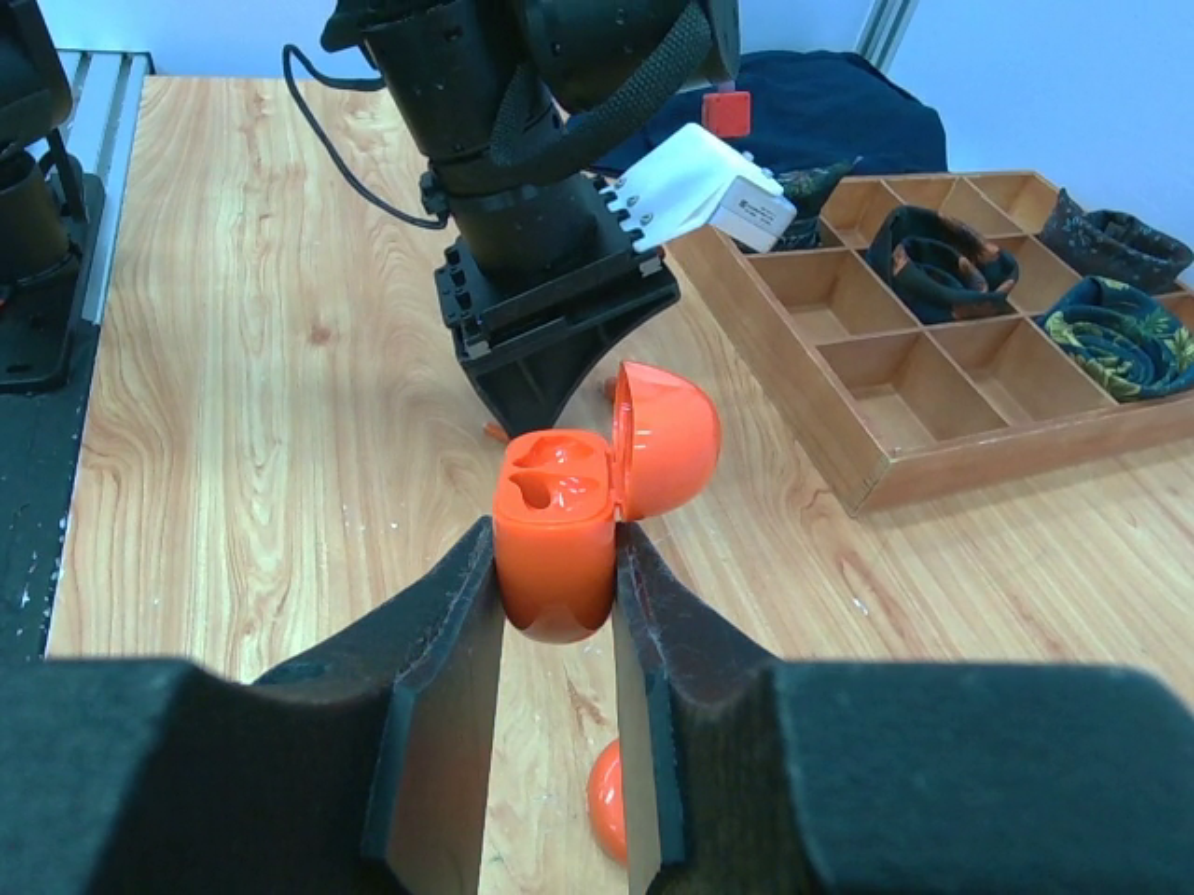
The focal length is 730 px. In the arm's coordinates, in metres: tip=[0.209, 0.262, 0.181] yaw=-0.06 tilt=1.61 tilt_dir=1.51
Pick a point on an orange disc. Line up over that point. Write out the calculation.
Orange disc: pixel (607, 812)
Where the gripper would land: (560, 537)
Gap right in the picture: about 0.041 m
Gap up in the picture: about -0.010 m
Picture right, in the arm's axes = (cos(yaw), sin(yaw)) = (cos(-0.06), sin(-0.06)) = (0.998, -0.060)
Picture up, in the arm's axes = (-sin(yaw), cos(yaw)) = (0.060, 0.998)
Move = gap right * picture right + gap up * picture up = 0.041 * (0.998, -0.060) + (-0.010) * (0.060, 0.998) = (0.040, -0.012) m
Goal = tip + move = (0.209, 0.262) + (0.040, -0.012) = (0.249, 0.250) m
Length of the move = sqrt(0.040^2 + (-0.012)^2) = 0.042 m
Lined up to begin with (within 0.02 m)? 0.042 >= 0.02, so no
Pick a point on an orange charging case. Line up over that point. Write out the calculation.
Orange charging case: pixel (569, 483)
Where the gripper would land: (560, 537)
Gap right in the picture: about -0.002 m
Gap up in the picture: about -0.008 m (measured parallel to the ground, though from here the point appears above the landing spot)
Picture right, in the arm's axes = (cos(yaw), sin(yaw)) = (cos(-0.06), sin(-0.06)) = (0.998, -0.060)
Picture up, in the arm's axes = (-sin(yaw), cos(yaw)) = (0.060, 0.998)
Move = gap right * picture right + gap up * picture up = -0.002 * (0.998, -0.060) + (-0.008) * (0.060, 0.998) = (-0.002, -0.008) m
Goal = tip + move = (0.209, 0.262) + (-0.002, -0.008) = (0.207, 0.254) m
Length of the move = sqrt((-0.002)^2 + (-0.008)^2) = 0.008 m
Lined up to begin with (within 0.02 m)? 0.008 < 0.02, so yes
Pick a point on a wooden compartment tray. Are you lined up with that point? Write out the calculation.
Wooden compartment tray: pixel (909, 411)
Where the gripper would land: (560, 537)
Gap right in the picture: about 0.240 m
Gap up in the picture: about 0.236 m
Picture right, in the arm's axes = (cos(yaw), sin(yaw)) = (cos(-0.06), sin(-0.06)) = (0.998, -0.060)
Picture up, in the arm's axes = (-sin(yaw), cos(yaw)) = (0.060, 0.998)
Move = gap right * picture right + gap up * picture up = 0.240 * (0.998, -0.060) + 0.236 * (0.060, 0.998) = (0.254, 0.221) m
Goal = tip + move = (0.209, 0.262) + (0.254, 0.221) = (0.463, 0.483) m
Length of the move = sqrt(0.254^2 + 0.221^2) = 0.337 m
Lined up (within 0.02 m)? 0.337 >= 0.02, so no
